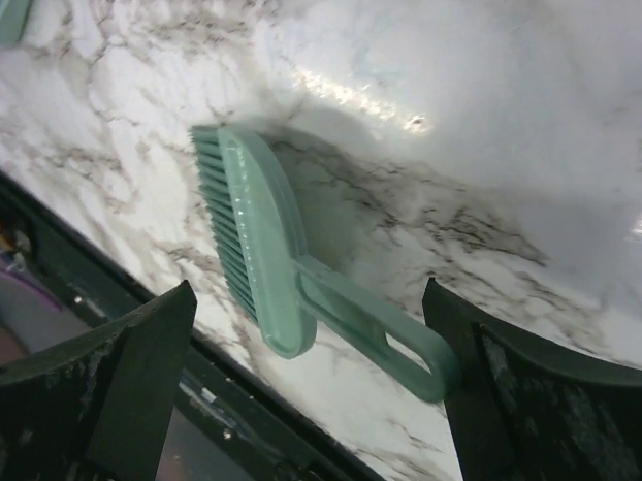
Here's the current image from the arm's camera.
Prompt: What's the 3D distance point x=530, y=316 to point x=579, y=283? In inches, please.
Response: About 1.0 in apart.

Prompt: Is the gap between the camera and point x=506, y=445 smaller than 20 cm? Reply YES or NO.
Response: YES

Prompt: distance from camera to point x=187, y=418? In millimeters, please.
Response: Maybe 441 mm.

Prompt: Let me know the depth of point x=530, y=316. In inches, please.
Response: Somewhere near 6.7 in.

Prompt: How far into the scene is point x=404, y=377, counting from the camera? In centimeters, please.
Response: It's roughly 12.2 cm from the lens.

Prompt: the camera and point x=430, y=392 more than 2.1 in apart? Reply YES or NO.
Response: YES

